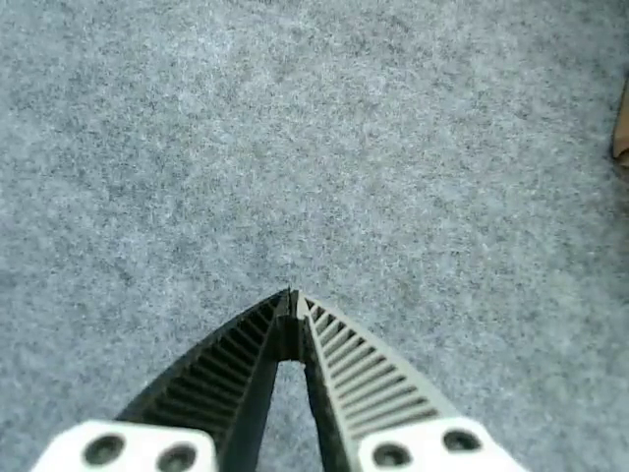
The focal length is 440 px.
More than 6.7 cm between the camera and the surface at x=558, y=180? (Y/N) Y.
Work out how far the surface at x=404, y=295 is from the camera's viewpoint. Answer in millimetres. 150 mm.
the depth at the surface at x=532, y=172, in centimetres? 16.3 cm.
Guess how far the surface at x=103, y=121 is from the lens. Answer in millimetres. 157 mm.
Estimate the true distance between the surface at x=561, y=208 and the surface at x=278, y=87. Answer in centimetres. 11.2 cm.
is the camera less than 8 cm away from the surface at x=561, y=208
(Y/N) N.
